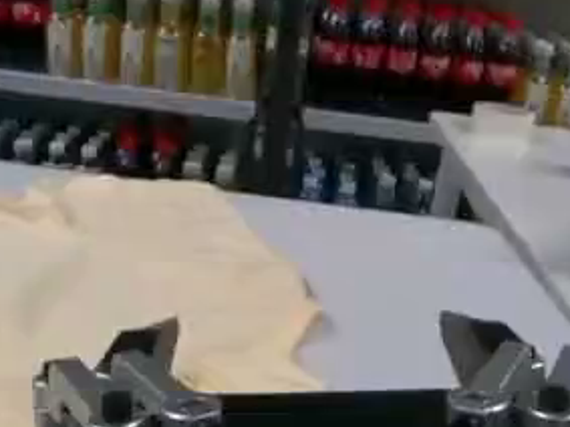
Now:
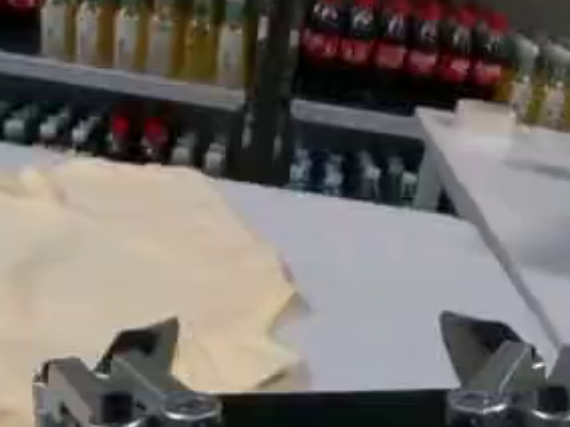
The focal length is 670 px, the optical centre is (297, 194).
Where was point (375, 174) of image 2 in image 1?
[390, 181]
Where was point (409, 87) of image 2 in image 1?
[423, 92]
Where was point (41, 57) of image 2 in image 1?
[48, 74]
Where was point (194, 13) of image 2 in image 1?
[201, 24]
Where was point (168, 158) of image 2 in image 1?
[178, 172]
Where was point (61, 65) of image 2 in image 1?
[69, 81]
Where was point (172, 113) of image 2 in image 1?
[182, 126]
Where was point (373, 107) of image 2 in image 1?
[387, 113]
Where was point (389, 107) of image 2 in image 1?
[403, 113]
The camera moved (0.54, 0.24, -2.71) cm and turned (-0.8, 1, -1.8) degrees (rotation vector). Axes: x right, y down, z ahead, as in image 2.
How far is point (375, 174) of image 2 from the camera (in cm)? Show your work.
Match in image 1: (390, 181)
Lens distortion: small
Corrected for the turn = (390, 181) rotated by (0.8, -1, 1.8) degrees = (379, 174)
Shift in x = 379 - 375 = 4 px, too small to triangulate
Depth by eye ≈ 146.1 cm
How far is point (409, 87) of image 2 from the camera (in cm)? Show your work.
Match in image 1: (423, 92)
Lens distortion: small
Corrected for the turn = (423, 92) rotated by (0.8, -1, 1.8) degrees = (414, 87)
Shift in x = 414 - 409 = 5 px, too small to triangulate
Depth by eye ≈ 143.6 cm
